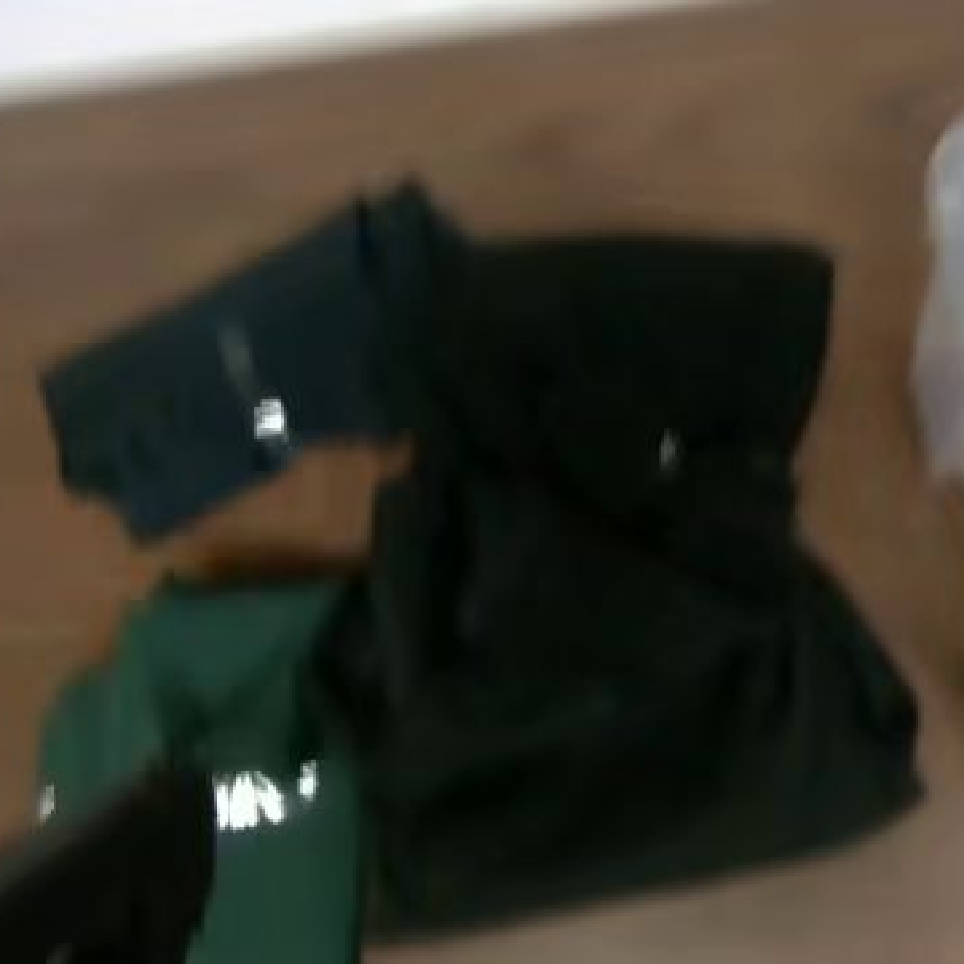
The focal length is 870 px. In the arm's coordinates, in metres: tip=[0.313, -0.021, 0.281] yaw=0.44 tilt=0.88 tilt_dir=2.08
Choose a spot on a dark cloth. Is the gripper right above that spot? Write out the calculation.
Dark cloth: at (622, 713)
Going straight down, the gripper lands at: (659, 844)
Gap right in the picture ~ -0.012 m
Gap up in the picture ~ 0.044 m
Picture right, in the arm's axes = (cos(yaw), sin(yaw)) = (cos(0.44), sin(0.44)) = (0.905, 0.426)
Picture up, in the arm's axes = (-sin(yaw), cos(yaw)) = (-0.426, 0.905)
Move = gap right * picture right + gap up * picture up = -0.012 * (0.905, 0.426) + 0.044 * (-0.426, 0.905) = (-0.030, 0.035) m
Goal = tip + move = (0.313, -0.021) + (-0.030, 0.035) = (0.283, 0.014) m
Length of the move = sqrt((-0.030)**2 + 0.035**2) = 0.046 m
Lined up (within 0.02 m)? 0.046 >= 0.02, so no
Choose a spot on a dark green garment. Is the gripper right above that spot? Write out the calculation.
Dark green garment: at (202, 694)
Going straight down, the gripper lands at: (659, 844)
Gap right in the picture ~ -0.179 m
Gap up in the picture ~ 0.052 m
Picture right, in the arm's axes = (cos(yaw), sin(yaw)) = (cos(0.44), sin(0.44)) = (0.905, 0.426)
Picture up, in the arm's axes = (-sin(yaw), cos(yaw)) = (-0.426, 0.905)
Move = gap right * picture right + gap up * picture up = -0.179 * (0.905, 0.426) + 0.052 * (-0.426, 0.905) = (-0.184, -0.029) m
Goal = tip + move = (0.313, -0.021) + (-0.184, -0.029) = (0.129, -0.050) m
Length of the move = sqrt((-0.184)**2 + (-0.029)**2) = 0.186 m
Lined up (within 0.02 m)? 0.186 >= 0.02, so no
